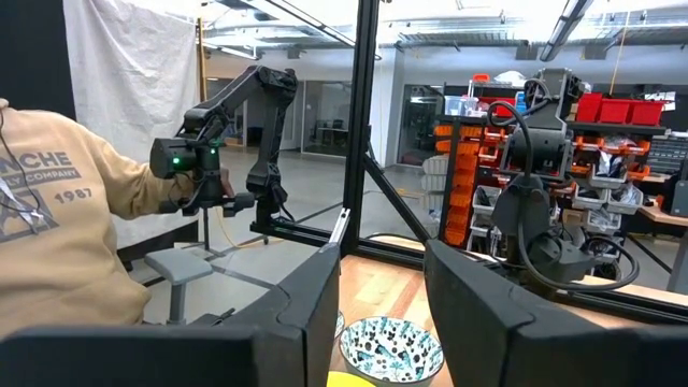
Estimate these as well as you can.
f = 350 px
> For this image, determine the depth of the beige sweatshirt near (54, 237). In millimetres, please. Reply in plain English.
The beige sweatshirt near (54, 237) has a depth from the camera of 503 millimetres.
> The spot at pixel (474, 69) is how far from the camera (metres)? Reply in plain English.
The distance between the lens and the spot at pixel (474, 69) is 4.953 metres.
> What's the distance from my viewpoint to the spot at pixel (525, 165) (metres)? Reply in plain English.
From where the picture was taken, the spot at pixel (525, 165) is about 0.452 metres away.
